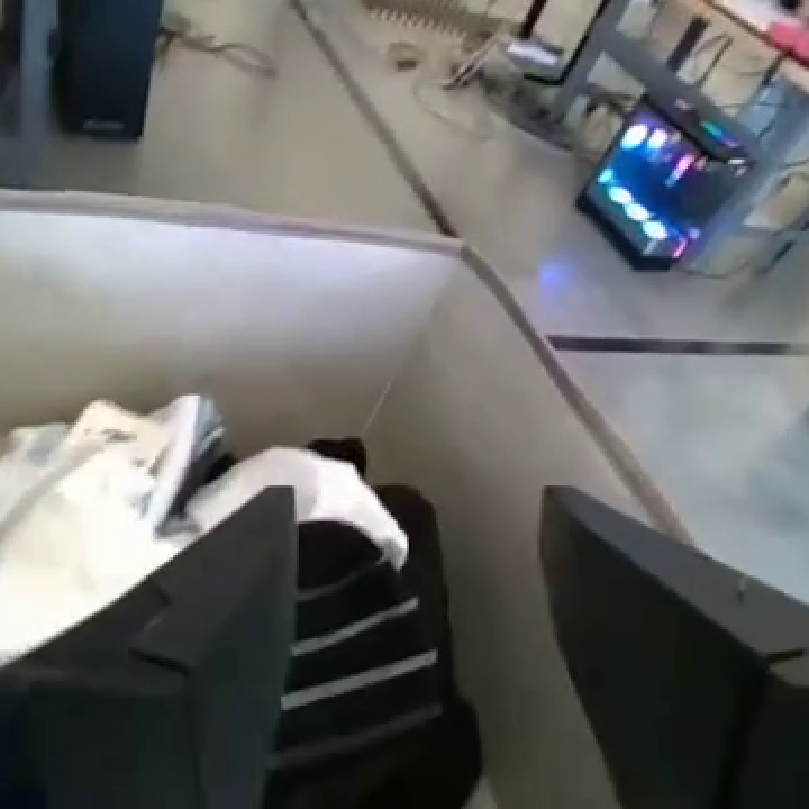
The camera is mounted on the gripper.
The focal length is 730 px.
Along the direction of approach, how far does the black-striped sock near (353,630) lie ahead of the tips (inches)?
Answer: 5.9 inches
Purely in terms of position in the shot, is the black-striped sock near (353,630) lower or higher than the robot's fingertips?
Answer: lower
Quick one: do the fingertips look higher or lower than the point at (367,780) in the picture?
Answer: higher
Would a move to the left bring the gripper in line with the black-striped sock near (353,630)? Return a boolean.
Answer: true
